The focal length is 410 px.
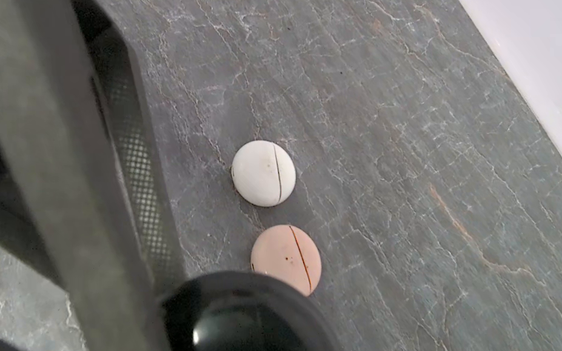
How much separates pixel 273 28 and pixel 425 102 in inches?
6.78

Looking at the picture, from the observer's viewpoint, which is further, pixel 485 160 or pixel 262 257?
pixel 485 160

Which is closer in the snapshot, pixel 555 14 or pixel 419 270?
pixel 419 270

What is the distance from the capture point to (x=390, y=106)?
41.9 centimetres

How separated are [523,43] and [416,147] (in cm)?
23.7

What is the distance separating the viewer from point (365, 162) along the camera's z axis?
0.376m

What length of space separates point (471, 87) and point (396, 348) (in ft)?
0.974

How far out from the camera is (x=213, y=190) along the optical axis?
30.6 centimetres

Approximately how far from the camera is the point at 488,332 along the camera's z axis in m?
0.348

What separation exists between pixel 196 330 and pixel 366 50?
412 millimetres

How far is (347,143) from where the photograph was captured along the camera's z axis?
1.238ft

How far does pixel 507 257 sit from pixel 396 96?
167mm

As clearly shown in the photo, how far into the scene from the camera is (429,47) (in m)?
0.488

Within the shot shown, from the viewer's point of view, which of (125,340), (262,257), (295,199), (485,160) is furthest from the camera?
(485,160)

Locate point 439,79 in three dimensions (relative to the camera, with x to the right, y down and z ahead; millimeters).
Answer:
(169, -100, 469)

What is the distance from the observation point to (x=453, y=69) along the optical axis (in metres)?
0.485

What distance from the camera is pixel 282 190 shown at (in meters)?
0.307

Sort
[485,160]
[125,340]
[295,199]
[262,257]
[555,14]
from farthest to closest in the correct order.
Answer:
[555,14], [485,160], [295,199], [262,257], [125,340]

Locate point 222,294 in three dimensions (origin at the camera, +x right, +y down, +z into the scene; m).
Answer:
(-0.012, 0.022, 0.081)

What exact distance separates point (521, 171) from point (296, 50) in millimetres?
254

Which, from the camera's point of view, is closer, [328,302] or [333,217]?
[328,302]

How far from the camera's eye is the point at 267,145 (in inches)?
12.49

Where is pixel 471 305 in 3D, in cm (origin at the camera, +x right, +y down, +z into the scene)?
(14.8, 9.5, 35.3)
